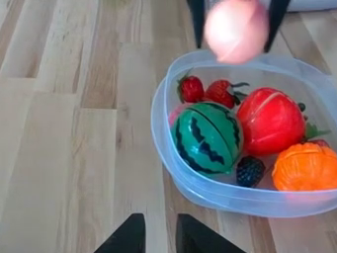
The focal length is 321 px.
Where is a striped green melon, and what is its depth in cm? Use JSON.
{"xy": [207, 137], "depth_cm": 23.4}
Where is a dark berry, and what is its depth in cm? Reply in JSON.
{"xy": [249, 171], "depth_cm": 26.4}
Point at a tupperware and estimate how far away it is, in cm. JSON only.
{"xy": [332, 123], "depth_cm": 33.9}
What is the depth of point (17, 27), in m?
0.408
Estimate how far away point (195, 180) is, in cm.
24.8
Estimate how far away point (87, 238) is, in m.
0.253
